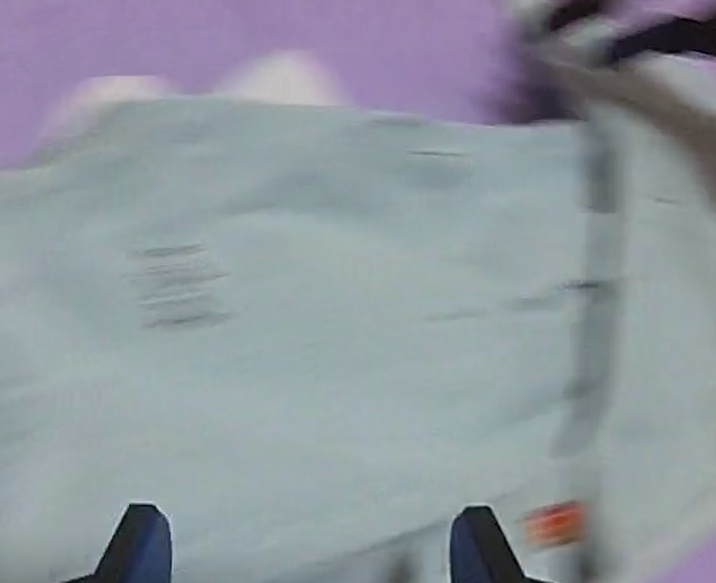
closer one? the purple flowered sheet near [50, 46] / point [151, 224]
Answer:
Point [151, 224].
How far is point [183, 314] from where the picture was taken? (Unit: cm)
Answer:
Approximately 18.8 centimeters.
Find the distance between point [588, 487] and the camera. (Unit: cm)
Answer:
Approximately 18.4 centimeters.
Need the farther of point [675, 517] and point [164, 533] from the camera.
Answer:
Point [675, 517].
